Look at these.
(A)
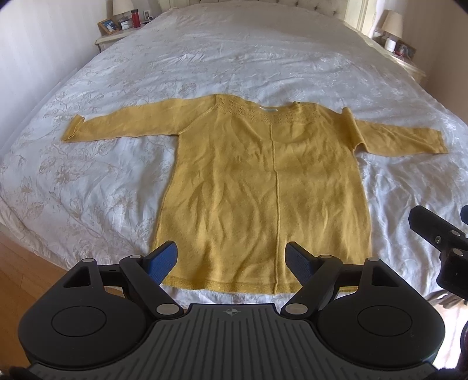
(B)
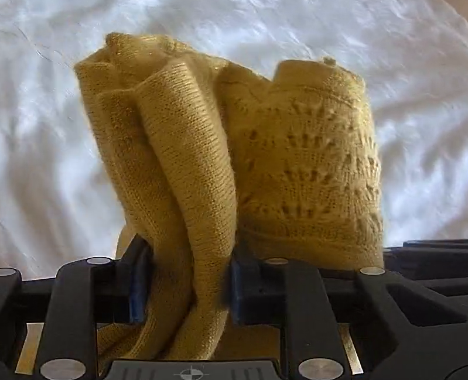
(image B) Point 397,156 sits 475 mm from the camera.
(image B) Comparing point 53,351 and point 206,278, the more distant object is point 206,278.
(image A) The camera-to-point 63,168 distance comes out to 388 mm.
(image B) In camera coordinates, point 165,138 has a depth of 119 mm.
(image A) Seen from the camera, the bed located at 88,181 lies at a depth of 383 mm.
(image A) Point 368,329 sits 45 mm from the camera.
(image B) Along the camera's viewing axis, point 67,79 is 303 mm out.
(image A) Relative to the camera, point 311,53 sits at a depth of 786 mm.
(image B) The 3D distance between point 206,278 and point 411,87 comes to 524 mm.
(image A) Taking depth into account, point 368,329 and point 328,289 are 27 mm apart.
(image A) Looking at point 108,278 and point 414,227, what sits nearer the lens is point 108,278.
